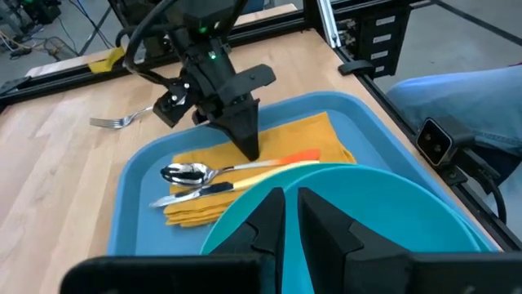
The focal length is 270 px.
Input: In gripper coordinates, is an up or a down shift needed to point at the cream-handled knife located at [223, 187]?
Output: down
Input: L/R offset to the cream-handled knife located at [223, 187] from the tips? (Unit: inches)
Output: 2.3 in to the left
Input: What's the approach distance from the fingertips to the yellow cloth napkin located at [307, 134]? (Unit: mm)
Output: around 251 mm
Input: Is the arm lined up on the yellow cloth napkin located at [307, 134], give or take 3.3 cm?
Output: nope
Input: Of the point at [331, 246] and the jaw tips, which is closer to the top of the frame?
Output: the jaw tips
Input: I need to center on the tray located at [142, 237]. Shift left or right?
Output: left
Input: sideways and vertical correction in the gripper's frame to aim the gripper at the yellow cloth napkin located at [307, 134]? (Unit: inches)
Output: 1.9 in to the right; 1.9 in down
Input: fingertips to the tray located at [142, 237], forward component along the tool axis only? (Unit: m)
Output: around 0.156 m
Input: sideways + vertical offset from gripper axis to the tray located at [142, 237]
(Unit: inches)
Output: 6.0 in to the left; 5.7 in down
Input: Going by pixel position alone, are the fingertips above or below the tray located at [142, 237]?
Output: above
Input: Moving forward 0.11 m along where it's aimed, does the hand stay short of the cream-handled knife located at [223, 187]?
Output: yep
